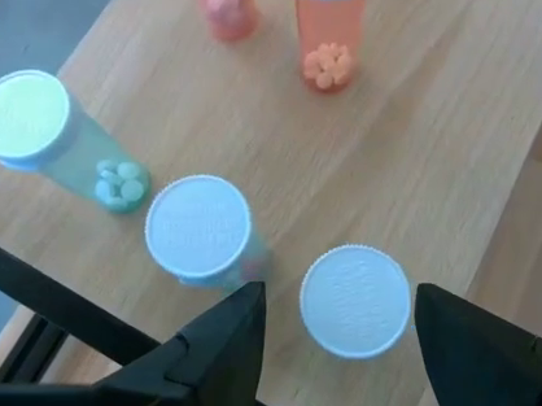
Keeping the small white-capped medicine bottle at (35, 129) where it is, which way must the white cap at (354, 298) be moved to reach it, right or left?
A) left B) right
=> A
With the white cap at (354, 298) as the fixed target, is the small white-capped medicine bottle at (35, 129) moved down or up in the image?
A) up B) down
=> B
